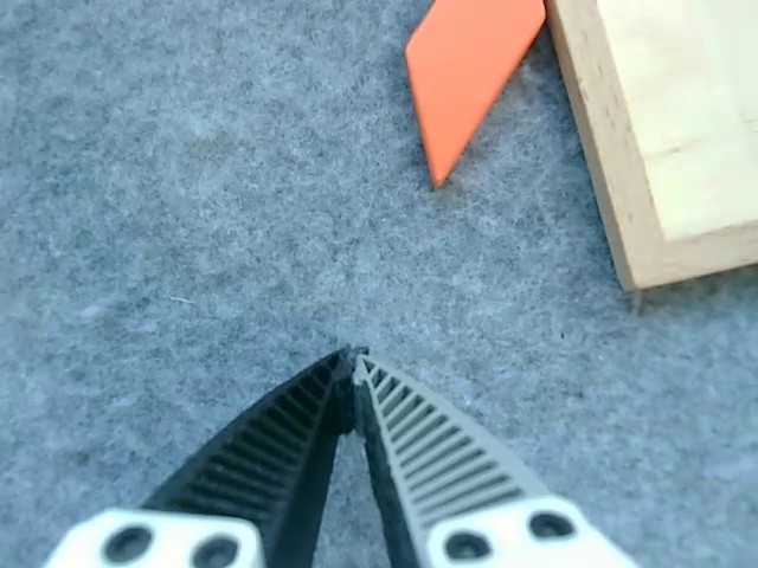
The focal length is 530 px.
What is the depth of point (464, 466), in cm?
8.7
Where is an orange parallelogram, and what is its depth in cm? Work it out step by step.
Pixel: (469, 44)
Endpoints: (408, 42), (495, 97)
Span in the image = sqrt((495 - 408)^2 + (97 - 42)^2) = 103 px
True span: about 2.5 cm
Distance from the camera = focal length * true span / span in the image = 530 * 2.5 / 103 = 12.9 cm
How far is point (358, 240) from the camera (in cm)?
13.6
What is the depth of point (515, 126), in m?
0.13
